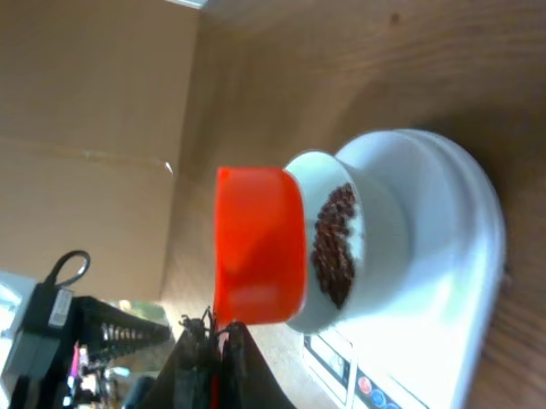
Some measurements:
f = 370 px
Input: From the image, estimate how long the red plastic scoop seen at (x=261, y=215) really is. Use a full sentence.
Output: Lengthwise, the red plastic scoop seen at (x=261, y=215) comes in at around 52 mm.
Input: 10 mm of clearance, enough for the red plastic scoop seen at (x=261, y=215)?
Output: No
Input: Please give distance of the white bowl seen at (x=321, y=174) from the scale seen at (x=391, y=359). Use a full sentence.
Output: The Euclidean distance from the white bowl seen at (x=321, y=174) to the scale seen at (x=391, y=359) measures 134 mm.
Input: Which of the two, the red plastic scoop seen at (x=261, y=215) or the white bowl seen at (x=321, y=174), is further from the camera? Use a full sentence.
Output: Of the red plastic scoop seen at (x=261, y=215) and the white bowl seen at (x=321, y=174), the camera is farther from the white bowl.
